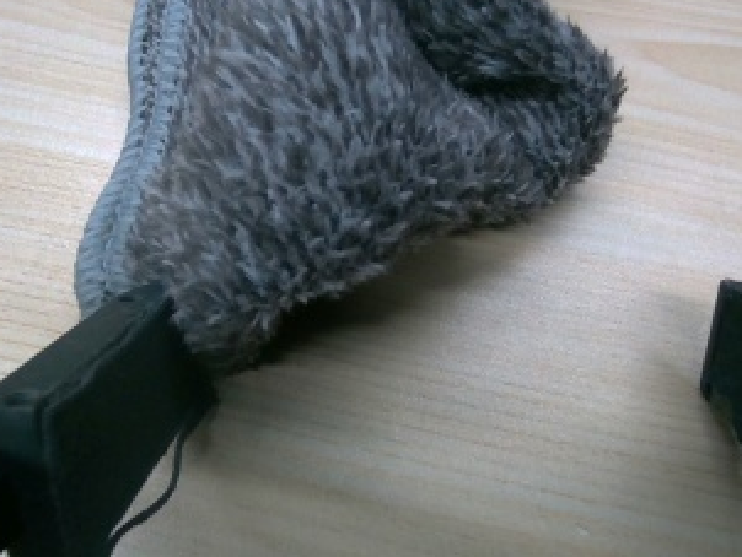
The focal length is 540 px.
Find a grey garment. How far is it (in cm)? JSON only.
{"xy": [374, 106], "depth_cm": 6.9}
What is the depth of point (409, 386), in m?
0.10
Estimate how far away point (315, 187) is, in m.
0.07
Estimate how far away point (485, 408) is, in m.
0.10
